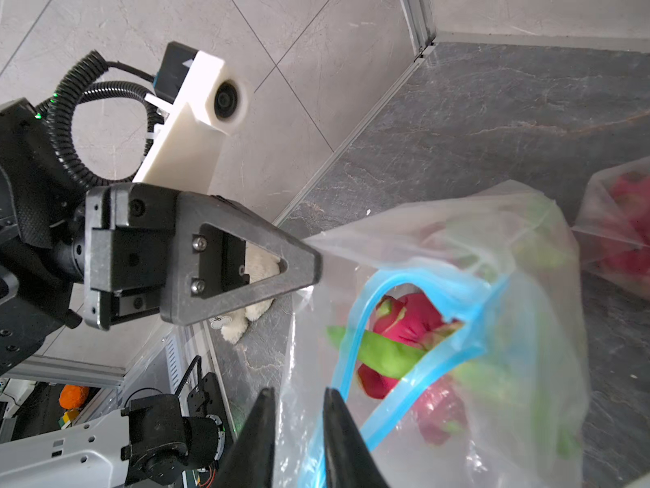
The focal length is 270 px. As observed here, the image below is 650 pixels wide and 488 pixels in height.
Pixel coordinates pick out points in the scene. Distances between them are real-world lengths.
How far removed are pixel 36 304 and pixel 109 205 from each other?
94 millimetres

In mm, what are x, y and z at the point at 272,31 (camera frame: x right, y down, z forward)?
(-91, -335, 457)

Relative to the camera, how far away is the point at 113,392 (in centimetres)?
63.2

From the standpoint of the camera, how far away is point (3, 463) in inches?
9.59

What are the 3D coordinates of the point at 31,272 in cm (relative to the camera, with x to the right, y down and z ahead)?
(-17.3, 1.5, 14.6)

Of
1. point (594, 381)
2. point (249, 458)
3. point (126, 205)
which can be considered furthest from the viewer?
point (594, 381)

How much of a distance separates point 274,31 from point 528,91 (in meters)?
0.398

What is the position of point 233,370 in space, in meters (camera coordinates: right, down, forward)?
(-0.164, 0.208, 0.470)

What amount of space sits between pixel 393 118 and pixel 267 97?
0.240m

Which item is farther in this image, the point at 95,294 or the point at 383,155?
the point at 383,155

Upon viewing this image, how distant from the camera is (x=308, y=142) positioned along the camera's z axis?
594mm

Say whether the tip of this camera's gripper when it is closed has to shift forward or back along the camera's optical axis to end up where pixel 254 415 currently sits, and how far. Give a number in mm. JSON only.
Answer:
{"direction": "back", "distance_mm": 19}

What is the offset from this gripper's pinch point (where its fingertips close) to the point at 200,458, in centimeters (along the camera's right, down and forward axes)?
(-16.8, 22.9, 27.3)

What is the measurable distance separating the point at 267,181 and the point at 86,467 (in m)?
0.493

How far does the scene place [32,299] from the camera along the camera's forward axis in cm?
14.6

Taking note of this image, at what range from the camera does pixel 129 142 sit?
1.402ft

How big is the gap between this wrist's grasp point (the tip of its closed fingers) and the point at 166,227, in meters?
0.099

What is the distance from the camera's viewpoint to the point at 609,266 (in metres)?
0.219

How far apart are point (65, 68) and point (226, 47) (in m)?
0.226

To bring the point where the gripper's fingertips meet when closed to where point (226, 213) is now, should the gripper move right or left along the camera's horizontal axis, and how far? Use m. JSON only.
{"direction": "left", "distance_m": 0.042}

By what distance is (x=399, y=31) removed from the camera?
22.56 inches

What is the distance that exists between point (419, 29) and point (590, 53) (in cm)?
30.0

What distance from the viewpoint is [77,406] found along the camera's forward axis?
0.674 metres

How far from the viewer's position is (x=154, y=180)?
0.452 ft

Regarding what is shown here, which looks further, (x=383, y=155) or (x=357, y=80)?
(x=357, y=80)

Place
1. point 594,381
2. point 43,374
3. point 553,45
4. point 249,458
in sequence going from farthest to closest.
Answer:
point 43,374 > point 553,45 > point 594,381 > point 249,458

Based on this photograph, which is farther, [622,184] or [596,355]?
[596,355]
